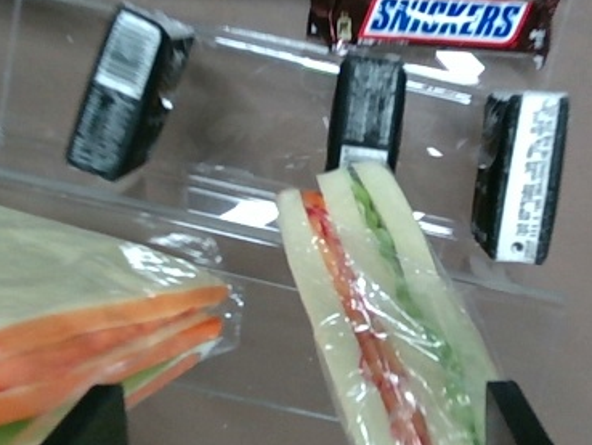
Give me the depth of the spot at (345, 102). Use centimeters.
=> 25.7 cm
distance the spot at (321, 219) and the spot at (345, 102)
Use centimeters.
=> 5.3 cm
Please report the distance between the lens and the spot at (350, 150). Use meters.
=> 0.262 m
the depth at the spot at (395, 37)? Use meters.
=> 0.340 m
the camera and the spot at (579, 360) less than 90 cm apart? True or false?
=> true
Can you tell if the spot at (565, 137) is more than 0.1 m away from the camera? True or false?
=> true
